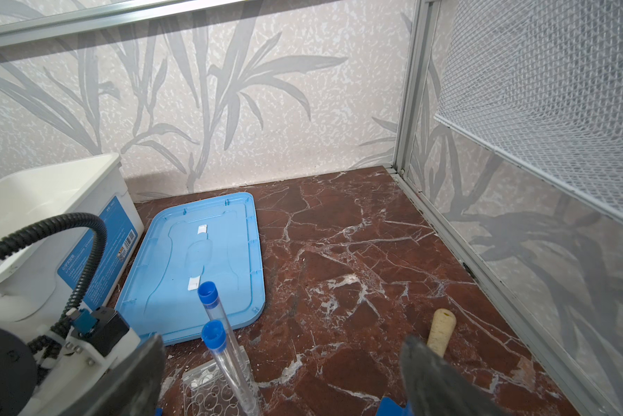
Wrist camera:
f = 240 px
Should the gripper head right in the camera's view if it wants to get sideways closer to the lid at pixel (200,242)? Answer: no
If you swept your eyes up from the bottom edge of the picture, which of the lid or the cap at pixel (212,331) would you come to first? Answer: the cap
First claim: the lid is nearer the camera than the cap at pixel (212,331). Second claim: the cap at pixel (212,331) is nearer the camera than the lid. Which is false, the first claim or the second claim? Answer: the first claim
Reading the photo right to left like a line of Arabic text, do you come to the lid after or before the photo's centre? Answer: after
